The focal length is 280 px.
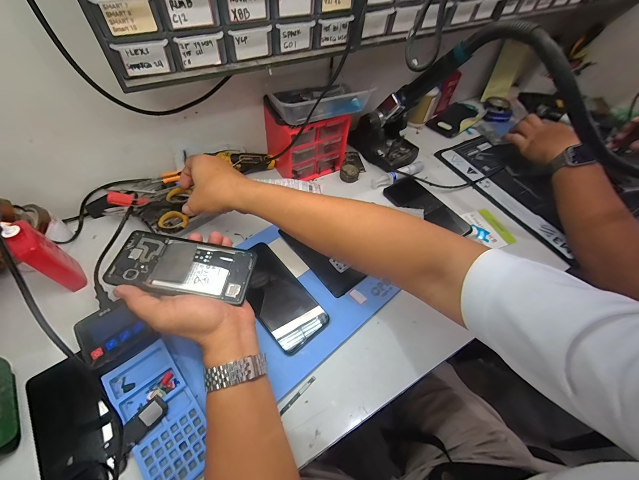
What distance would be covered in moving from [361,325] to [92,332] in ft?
1.096

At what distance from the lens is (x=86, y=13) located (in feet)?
0.758

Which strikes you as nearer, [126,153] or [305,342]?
[305,342]

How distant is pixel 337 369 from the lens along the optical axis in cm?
36.1

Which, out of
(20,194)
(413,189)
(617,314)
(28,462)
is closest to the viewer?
(617,314)

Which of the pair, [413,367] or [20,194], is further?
[20,194]

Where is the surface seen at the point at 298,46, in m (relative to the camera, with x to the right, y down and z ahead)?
(-0.026, -0.240, 0.346)

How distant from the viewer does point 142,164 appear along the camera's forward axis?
18.43 inches

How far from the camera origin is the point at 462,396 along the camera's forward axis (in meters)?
0.524

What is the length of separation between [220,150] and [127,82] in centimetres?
24.0

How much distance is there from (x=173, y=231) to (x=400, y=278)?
327 millimetres

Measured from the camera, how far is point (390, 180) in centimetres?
56.3

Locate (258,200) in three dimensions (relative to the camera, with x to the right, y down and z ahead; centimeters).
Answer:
(-7.6, -4.9, 34.7)

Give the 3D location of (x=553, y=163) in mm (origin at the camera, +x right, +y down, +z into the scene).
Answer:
(468, -154, 557)

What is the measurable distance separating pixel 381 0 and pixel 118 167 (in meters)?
0.465

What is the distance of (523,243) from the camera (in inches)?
20.50

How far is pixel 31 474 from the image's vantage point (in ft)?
0.905

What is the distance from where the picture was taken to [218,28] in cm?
29.1

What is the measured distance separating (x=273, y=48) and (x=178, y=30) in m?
0.106

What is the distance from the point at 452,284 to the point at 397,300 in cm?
14.0

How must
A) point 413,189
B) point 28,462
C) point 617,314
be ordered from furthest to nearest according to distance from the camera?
point 413,189 → point 28,462 → point 617,314

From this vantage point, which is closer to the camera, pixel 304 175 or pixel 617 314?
pixel 617 314

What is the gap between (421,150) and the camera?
25.65 inches
